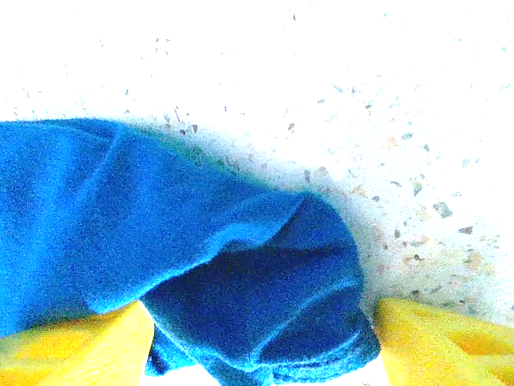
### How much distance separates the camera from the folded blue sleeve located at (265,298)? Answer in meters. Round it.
0.08 m

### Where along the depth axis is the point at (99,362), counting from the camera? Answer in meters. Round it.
0.07 m

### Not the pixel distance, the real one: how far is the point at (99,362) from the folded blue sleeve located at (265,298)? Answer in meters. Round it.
0.04 m

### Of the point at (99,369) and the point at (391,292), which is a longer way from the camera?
the point at (391,292)

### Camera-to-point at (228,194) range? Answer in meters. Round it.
0.08 m

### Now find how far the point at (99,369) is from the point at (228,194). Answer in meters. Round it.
0.05 m

